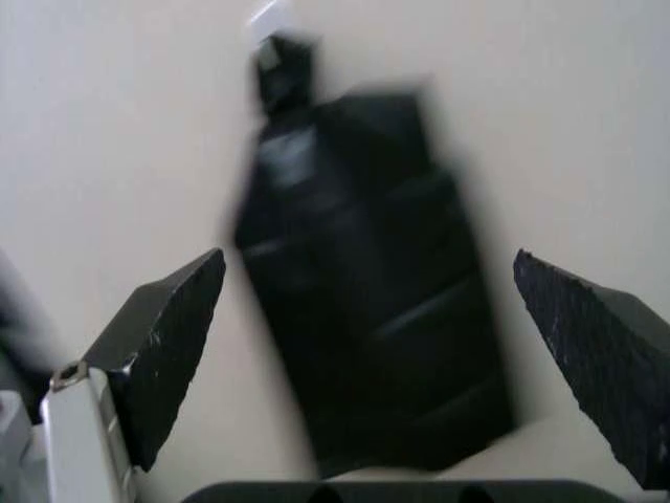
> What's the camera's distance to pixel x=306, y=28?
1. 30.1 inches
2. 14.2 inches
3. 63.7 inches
2
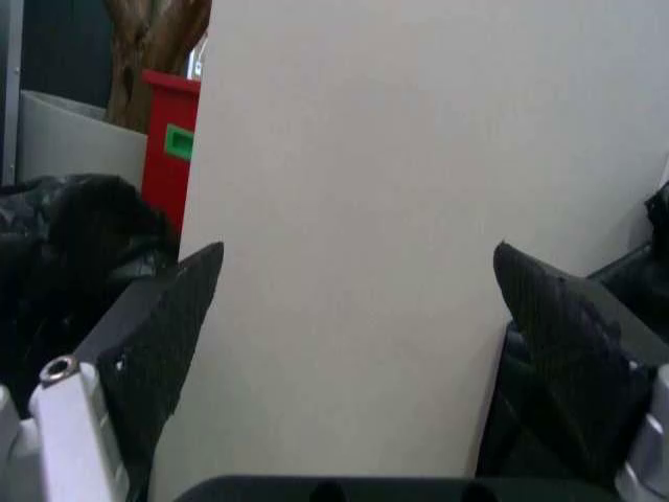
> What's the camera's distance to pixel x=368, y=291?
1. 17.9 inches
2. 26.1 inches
1
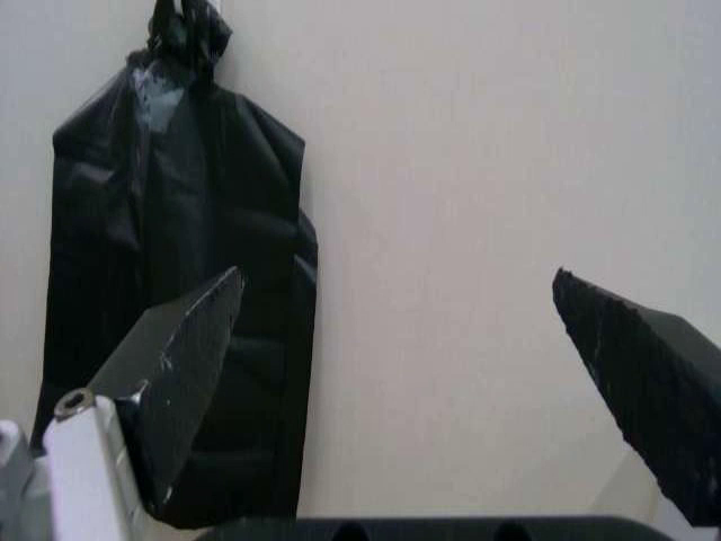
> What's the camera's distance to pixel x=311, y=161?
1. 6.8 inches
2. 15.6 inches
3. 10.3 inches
2
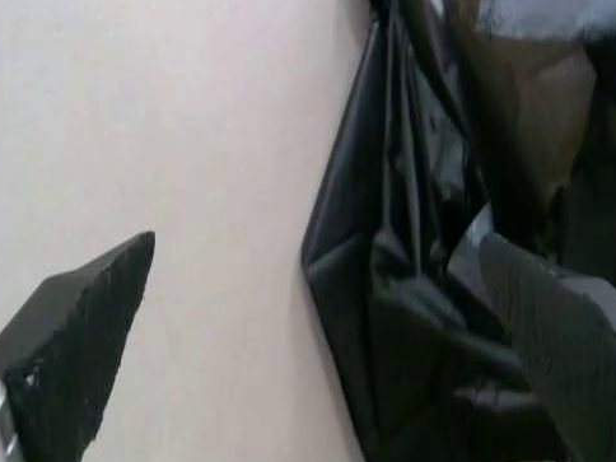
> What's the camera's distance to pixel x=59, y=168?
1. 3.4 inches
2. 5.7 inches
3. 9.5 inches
3
